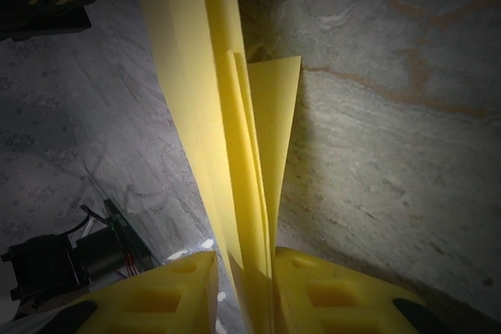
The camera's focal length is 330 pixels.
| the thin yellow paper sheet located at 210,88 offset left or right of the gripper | Left by 0.3 in |
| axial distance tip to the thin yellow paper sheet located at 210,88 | 0.2 in |
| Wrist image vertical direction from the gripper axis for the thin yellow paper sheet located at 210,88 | Up |
